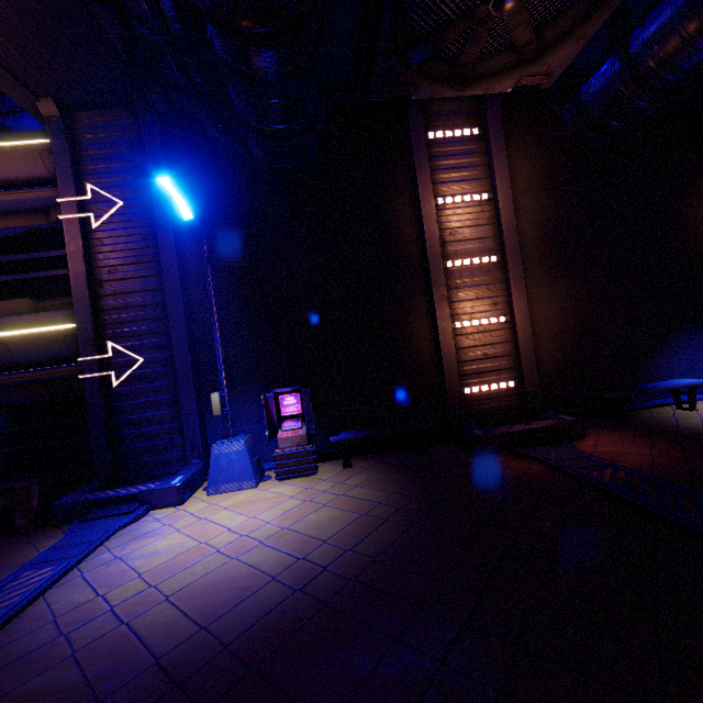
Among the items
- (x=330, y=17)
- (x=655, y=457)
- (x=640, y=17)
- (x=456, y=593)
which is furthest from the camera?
(x=640, y=17)

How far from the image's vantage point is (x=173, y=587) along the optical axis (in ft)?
14.3

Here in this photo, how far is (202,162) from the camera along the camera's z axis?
29.8 ft

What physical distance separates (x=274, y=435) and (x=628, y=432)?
26.1 feet

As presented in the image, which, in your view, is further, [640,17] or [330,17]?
[640,17]

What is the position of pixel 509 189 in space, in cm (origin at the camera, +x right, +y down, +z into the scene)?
(418, -429, 931)

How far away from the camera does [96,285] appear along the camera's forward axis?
8.64m

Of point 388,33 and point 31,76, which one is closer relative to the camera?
point 388,33

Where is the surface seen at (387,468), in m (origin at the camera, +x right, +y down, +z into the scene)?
(0.77, 2.53, 7.61)

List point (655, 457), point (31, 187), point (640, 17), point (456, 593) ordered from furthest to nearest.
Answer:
point (31, 187)
point (640, 17)
point (655, 457)
point (456, 593)

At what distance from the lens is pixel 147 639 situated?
3.51 metres

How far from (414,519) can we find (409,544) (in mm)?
675

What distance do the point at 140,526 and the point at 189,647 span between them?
377cm

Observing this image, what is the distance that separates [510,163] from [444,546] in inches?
390

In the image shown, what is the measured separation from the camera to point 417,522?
16.8 feet

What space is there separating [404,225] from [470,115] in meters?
3.46

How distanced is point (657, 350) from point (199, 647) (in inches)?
491

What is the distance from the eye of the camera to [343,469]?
7.95 meters

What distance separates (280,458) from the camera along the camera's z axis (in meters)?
7.75

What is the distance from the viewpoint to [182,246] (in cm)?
900

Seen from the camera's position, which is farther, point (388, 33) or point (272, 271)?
point (272, 271)

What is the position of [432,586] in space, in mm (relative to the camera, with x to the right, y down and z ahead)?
(855, 2485, 3725)

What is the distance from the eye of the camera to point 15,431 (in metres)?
9.75
